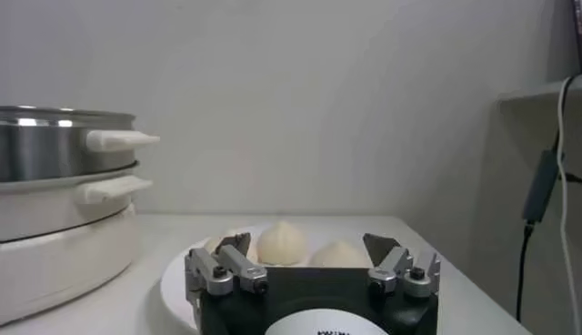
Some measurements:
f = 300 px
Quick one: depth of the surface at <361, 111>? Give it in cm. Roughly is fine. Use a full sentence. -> The surface at <361, 111> is at a depth of 67 centimeters.
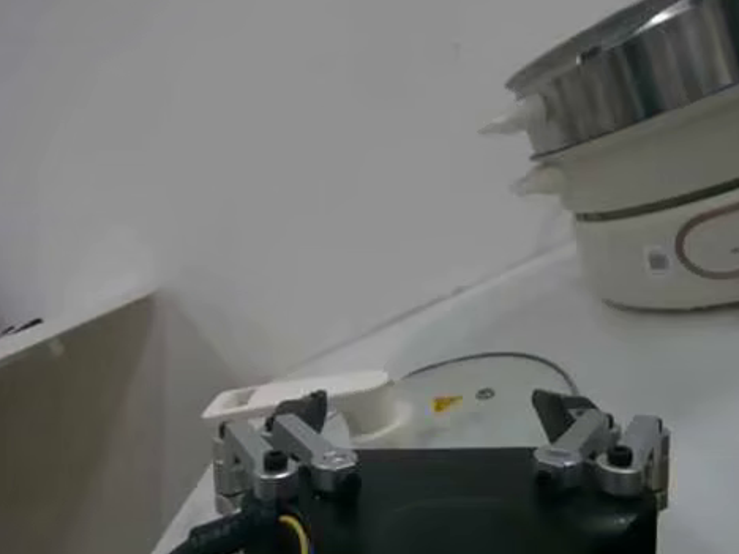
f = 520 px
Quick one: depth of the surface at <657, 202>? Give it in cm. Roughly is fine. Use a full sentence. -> The surface at <657, 202> is at a depth of 35 centimeters.
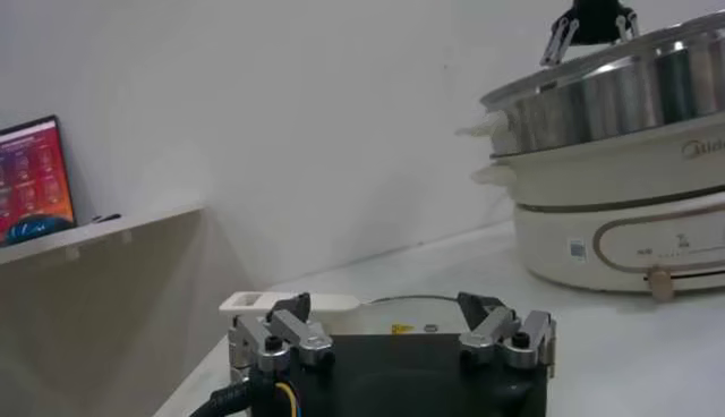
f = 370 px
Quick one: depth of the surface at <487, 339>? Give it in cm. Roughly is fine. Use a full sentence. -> The surface at <487, 339> is at a depth of 16 centimeters.
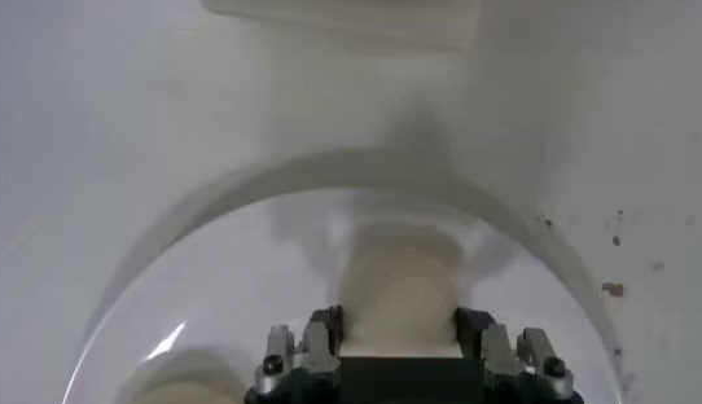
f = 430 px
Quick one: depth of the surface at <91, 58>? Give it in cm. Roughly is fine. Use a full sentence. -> The surface at <91, 58> is at a depth of 26 centimeters.
